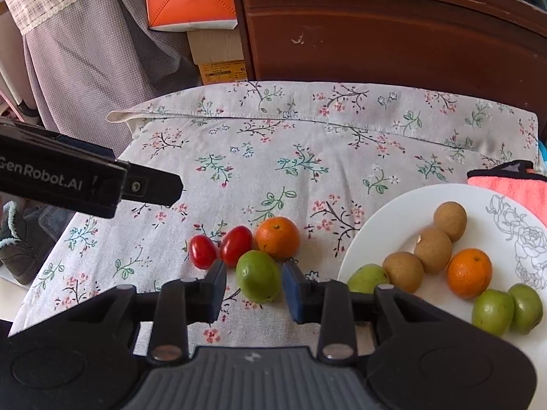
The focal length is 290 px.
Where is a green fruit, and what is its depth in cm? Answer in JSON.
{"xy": [259, 277], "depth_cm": 17.2}
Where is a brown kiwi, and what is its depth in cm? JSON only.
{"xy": [432, 247], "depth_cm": 15.9}
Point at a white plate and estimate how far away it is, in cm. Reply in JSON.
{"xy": [500, 228], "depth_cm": 16.8}
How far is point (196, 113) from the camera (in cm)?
35.4
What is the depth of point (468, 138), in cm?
25.5
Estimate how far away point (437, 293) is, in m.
0.16
